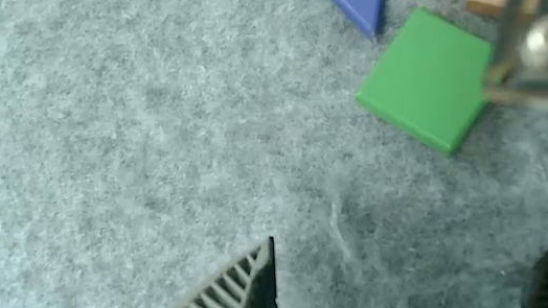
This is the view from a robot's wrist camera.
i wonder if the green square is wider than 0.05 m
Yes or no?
no
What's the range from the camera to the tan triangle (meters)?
0.144 m
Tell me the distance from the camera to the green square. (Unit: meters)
0.144 m
